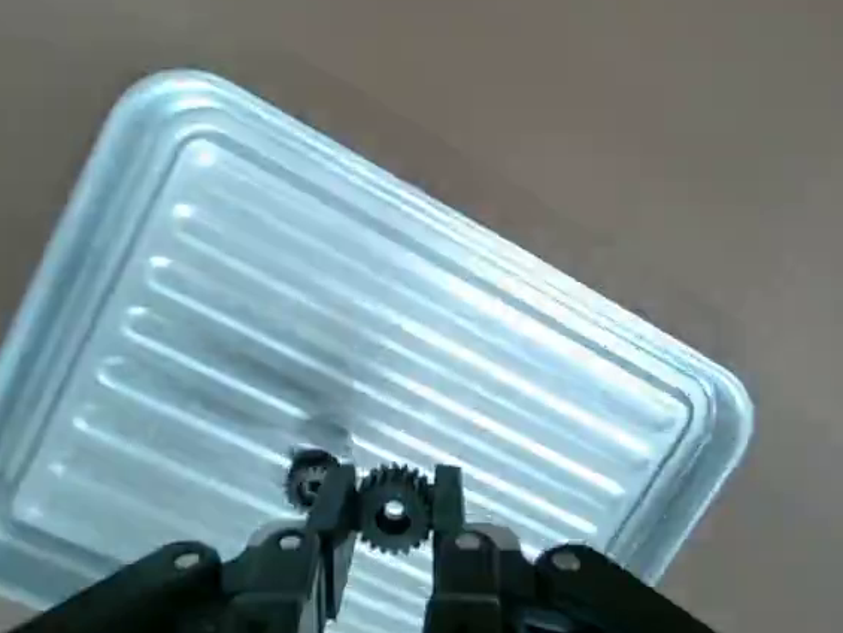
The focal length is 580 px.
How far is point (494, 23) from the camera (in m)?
0.200
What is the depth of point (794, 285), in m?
0.230
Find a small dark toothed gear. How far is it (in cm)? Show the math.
Pixel: (393, 493)
Endpoints: (394, 465), (394, 553)
Apparent size = 553 - 465 = 88 px
Physical size ≈ 2.3 cm
Depth = focal length · physical size / apparent size = 580 · 2.3 / 88 = 15.2 cm
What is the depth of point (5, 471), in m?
0.205
